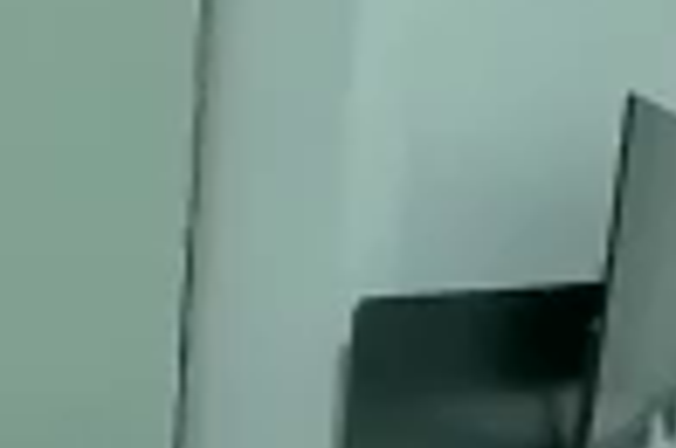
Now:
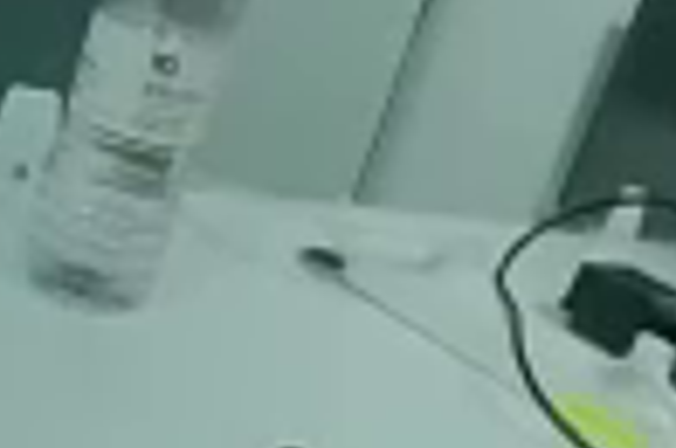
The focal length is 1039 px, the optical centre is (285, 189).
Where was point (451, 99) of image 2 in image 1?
[230, 444]
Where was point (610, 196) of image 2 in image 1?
out of view
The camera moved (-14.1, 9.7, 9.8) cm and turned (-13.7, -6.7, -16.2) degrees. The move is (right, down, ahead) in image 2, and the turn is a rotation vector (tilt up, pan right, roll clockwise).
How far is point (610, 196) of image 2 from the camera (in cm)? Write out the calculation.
In image 1: out of view, so can't triangulate
Estimated depth ≈ 97.7 cm
